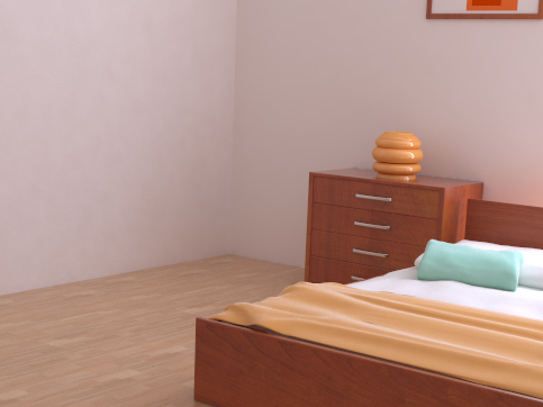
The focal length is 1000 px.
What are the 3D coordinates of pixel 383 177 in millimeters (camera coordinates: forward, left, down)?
(5126, -577, -134)

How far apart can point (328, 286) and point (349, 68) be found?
6.79 feet

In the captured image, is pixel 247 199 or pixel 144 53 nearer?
pixel 144 53

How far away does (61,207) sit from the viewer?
5146mm

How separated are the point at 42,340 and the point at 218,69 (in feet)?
7.82

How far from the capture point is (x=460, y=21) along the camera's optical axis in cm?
515

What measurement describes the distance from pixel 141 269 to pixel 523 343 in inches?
118

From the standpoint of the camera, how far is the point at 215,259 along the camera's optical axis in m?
6.06

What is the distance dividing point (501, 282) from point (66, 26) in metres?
2.53

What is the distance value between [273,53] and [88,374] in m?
2.77

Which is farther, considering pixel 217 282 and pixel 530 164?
pixel 217 282

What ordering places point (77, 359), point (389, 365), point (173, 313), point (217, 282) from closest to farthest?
point (389, 365), point (77, 359), point (173, 313), point (217, 282)

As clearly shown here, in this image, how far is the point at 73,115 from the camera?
5.15 meters

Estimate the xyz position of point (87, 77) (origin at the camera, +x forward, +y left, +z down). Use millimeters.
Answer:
(5191, 948, -648)

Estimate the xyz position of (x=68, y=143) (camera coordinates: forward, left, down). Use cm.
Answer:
(514, 104, -30)

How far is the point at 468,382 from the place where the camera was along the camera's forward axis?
2.79m

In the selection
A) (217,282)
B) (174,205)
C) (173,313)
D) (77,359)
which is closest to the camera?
(77,359)

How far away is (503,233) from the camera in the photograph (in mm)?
4810

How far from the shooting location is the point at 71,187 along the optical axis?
5.19 meters

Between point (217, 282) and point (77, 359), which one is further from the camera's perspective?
point (217, 282)

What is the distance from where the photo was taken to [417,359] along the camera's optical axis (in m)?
2.96

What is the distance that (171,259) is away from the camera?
584 cm

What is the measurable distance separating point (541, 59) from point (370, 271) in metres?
1.35
